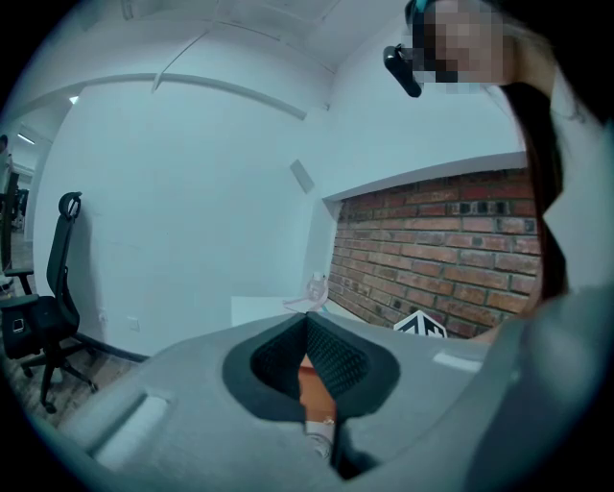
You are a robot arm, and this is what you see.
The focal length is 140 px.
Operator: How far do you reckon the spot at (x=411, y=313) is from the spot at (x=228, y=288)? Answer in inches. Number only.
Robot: 38.4
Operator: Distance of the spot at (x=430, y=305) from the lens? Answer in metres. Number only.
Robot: 0.425
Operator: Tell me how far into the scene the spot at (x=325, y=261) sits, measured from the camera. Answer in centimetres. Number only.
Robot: 99.5
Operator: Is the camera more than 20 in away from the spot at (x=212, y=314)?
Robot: Yep.
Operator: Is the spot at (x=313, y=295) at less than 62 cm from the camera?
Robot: Nope.
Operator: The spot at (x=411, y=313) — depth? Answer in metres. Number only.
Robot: 0.482
